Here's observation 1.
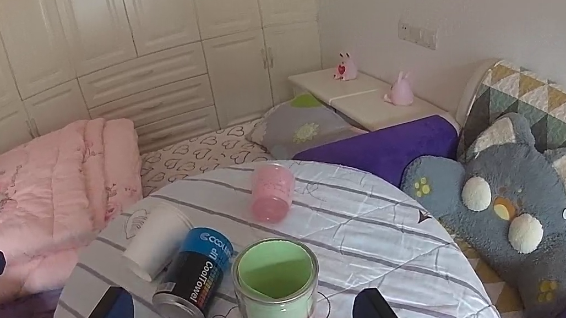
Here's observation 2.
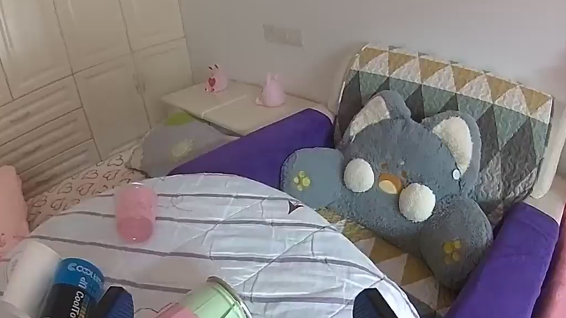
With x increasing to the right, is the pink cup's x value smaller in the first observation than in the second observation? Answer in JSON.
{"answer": "no"}
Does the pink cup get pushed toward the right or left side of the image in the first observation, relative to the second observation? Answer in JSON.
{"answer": "right"}
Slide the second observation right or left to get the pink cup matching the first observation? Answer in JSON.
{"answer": "right"}
